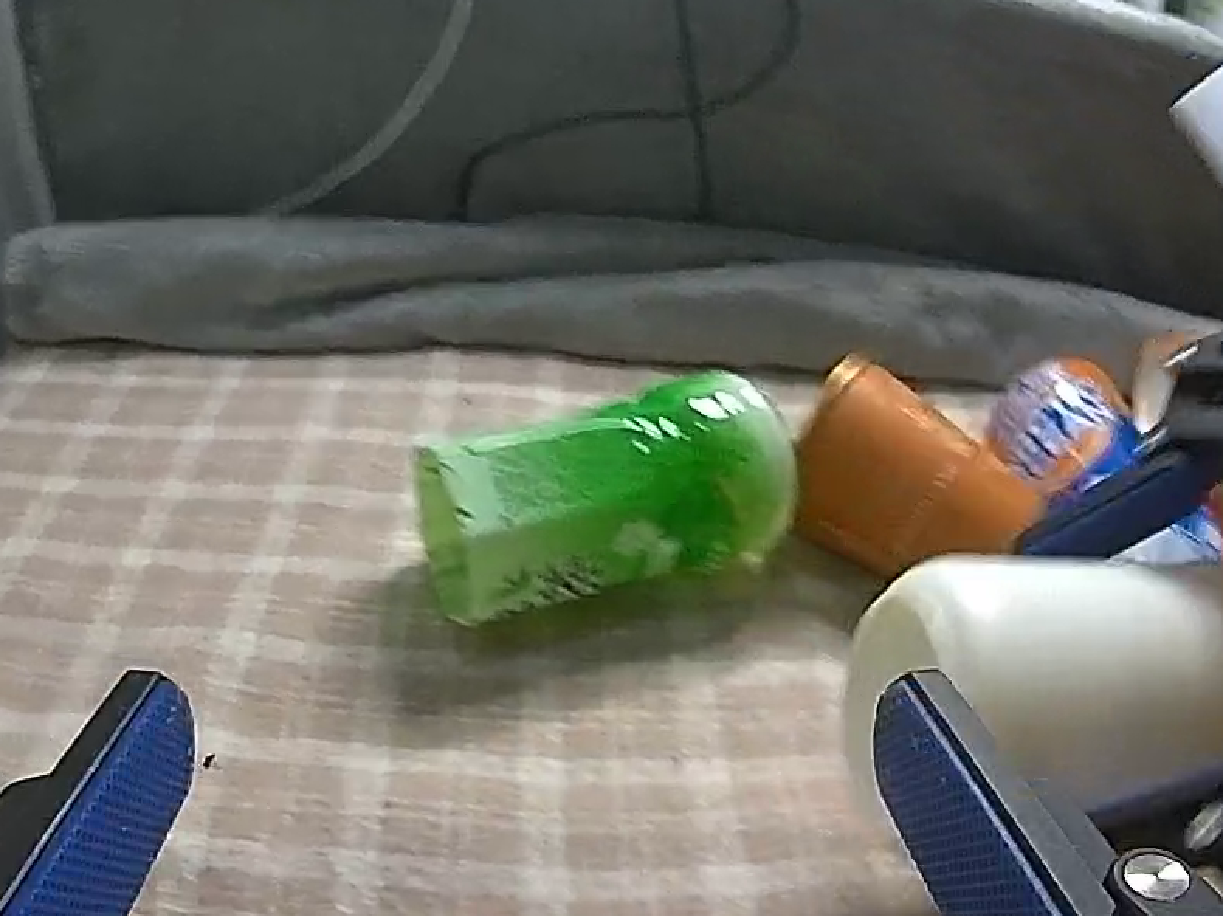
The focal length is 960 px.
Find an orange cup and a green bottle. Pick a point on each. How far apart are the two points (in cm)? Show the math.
Orange cup: at (909, 482), depth ≈ 30.1 cm
Green bottle: at (606, 512), depth ≈ 28.6 cm
Gap across the image ≈ 10.3 cm
Depth gap = 30.1 - 28.6 = 1.5 cm
Straight-line distance = √(gap across the image² + depth gap²) = √(10.3² + 1.5²) = 10.4 cm
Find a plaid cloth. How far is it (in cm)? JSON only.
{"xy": [396, 878], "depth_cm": 22.8}
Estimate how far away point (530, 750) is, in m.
0.27
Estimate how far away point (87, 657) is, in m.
0.28
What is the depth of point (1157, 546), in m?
0.27
